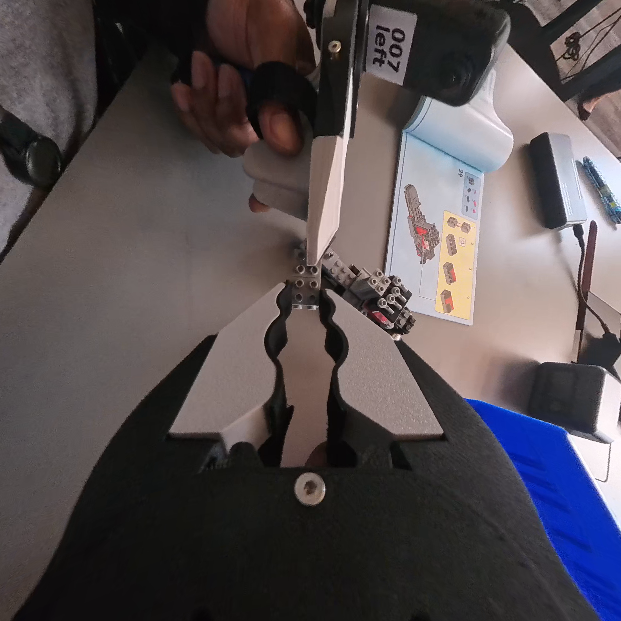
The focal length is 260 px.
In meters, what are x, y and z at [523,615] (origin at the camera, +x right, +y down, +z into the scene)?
(0.031, 0.044, 0.038)

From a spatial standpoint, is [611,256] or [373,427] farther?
[611,256]

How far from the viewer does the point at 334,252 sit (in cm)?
22.5

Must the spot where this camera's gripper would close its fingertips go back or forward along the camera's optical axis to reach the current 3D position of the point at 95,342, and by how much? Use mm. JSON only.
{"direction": "forward", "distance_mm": 24}

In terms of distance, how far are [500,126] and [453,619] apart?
409mm

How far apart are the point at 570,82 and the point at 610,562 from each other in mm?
2259

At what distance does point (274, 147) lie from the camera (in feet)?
0.461

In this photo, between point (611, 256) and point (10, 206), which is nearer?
point (10, 206)

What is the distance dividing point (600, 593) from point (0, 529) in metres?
0.477

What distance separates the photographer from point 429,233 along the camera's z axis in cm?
28.9

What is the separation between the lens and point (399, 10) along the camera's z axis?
153 millimetres

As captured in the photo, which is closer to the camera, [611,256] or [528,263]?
[528,263]

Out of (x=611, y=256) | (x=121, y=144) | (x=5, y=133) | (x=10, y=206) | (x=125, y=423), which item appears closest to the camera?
(x=125, y=423)

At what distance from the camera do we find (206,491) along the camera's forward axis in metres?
0.050

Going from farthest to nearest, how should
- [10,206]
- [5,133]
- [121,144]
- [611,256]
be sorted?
1. [611,256]
2. [121,144]
3. [10,206]
4. [5,133]

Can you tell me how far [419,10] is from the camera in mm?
149

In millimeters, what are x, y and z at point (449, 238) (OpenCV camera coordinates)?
(160, -83, 299)

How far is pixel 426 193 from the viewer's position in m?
0.292

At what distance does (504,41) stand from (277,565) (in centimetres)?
25.6

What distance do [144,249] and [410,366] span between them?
199 mm

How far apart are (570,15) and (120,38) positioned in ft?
4.696

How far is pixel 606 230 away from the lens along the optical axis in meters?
0.425

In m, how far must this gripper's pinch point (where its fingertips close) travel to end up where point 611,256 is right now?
0.563

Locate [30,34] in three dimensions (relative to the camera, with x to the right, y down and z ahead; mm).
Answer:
(-152, -150, 142)

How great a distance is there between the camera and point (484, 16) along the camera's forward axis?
0.144 m

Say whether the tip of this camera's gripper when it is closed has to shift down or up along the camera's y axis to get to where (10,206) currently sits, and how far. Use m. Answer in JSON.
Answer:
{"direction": "up", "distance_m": 0.050}

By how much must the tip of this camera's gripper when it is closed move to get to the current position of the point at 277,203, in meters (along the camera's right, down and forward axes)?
(-0.021, -0.058, 0.024)
